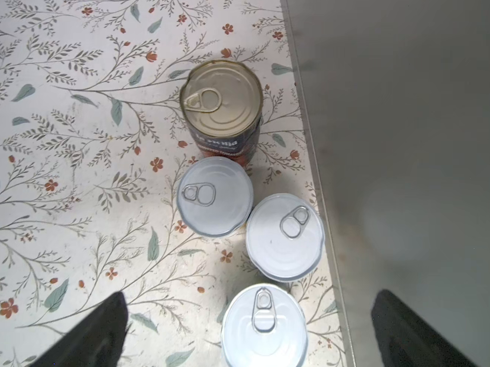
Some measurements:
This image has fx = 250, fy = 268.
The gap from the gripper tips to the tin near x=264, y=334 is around 0.149 m.
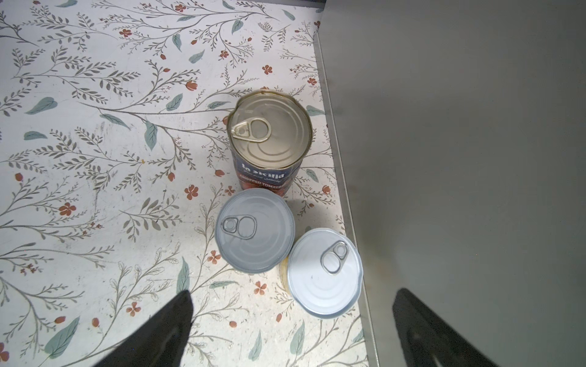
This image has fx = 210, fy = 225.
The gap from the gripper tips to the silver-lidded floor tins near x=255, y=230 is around 0.107 m.
